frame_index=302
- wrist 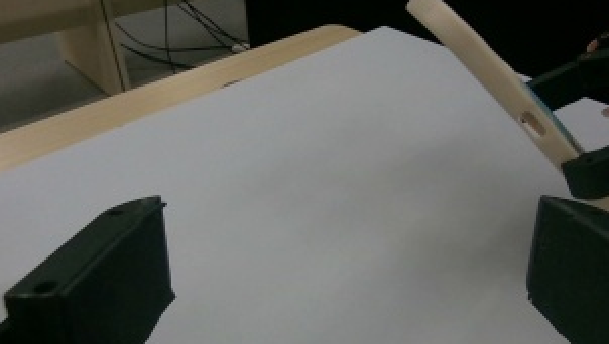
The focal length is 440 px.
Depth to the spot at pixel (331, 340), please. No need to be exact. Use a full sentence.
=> The camera depth at the spot at pixel (331, 340) is 24 centimetres.
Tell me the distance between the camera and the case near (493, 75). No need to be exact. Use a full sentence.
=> As far as I can tell, the case near (493, 75) is 19 centimetres from the camera.
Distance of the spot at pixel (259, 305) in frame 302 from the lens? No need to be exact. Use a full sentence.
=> Along the camera's viewing axis, the spot at pixel (259, 305) in frame 302 is 26 centimetres out.
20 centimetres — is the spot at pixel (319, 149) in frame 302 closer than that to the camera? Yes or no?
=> no
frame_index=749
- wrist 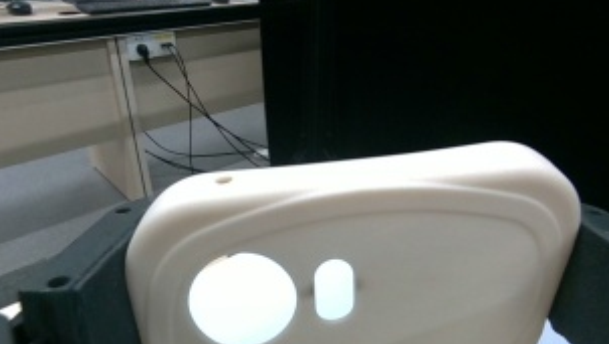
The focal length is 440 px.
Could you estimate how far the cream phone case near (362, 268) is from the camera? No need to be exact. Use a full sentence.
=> The depth of the cream phone case near (362, 268) is 8 centimetres.
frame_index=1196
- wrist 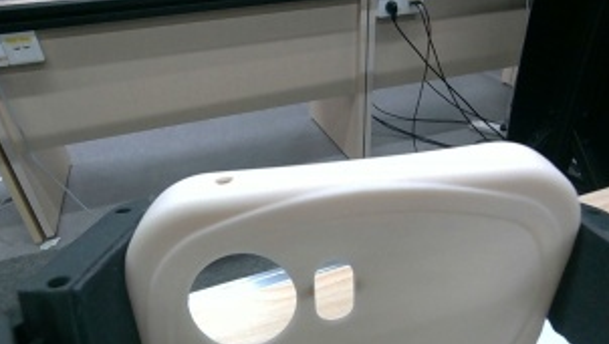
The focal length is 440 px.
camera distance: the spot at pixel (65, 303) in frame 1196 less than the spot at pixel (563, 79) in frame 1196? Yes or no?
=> yes
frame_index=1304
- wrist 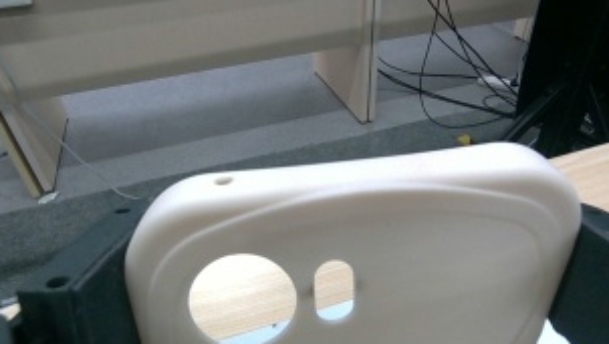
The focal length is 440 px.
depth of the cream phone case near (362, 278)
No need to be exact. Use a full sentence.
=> The picture puts the cream phone case near (362, 278) at a depth of 8 centimetres.
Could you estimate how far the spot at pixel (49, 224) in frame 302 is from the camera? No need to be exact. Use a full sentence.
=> The spot at pixel (49, 224) in frame 302 has a depth from the camera of 31 centimetres.
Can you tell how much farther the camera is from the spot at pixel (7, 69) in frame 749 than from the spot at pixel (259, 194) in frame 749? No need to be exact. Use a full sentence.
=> The depth of the spot at pixel (7, 69) in frame 749 exceeds that of the spot at pixel (259, 194) in frame 749 by 127 centimetres.
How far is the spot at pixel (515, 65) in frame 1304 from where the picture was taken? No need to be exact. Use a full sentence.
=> The estimated depth of the spot at pixel (515, 65) in frame 1304 from the camera is 207 centimetres.
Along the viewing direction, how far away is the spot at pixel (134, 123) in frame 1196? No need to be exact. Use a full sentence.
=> The camera sees the spot at pixel (134, 123) in frame 1196 at a depth of 152 centimetres.
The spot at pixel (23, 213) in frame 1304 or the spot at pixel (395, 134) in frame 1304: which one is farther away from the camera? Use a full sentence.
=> Between the spot at pixel (23, 213) in frame 1304 and the spot at pixel (395, 134) in frame 1304, the object deeper in the scene is the spot at pixel (395, 134) in frame 1304.
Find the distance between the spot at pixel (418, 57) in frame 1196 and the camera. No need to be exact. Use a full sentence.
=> As far as I can tell, the spot at pixel (418, 57) in frame 1196 is 165 centimetres from the camera.
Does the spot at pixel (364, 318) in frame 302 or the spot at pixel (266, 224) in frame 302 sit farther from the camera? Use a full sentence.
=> Between the spot at pixel (266, 224) in frame 302 and the spot at pixel (364, 318) in frame 302, the one that lies farther from the camera is the spot at pixel (266, 224) in frame 302.
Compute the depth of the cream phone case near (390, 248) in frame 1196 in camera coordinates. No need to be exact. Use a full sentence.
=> Seen from the camera, the cream phone case near (390, 248) in frame 1196 lies at a depth of 8 centimetres.
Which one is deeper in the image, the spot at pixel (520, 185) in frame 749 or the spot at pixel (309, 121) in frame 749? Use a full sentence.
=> Between the spot at pixel (520, 185) in frame 749 and the spot at pixel (309, 121) in frame 749, the one that lies farther from the camera is the spot at pixel (309, 121) in frame 749.
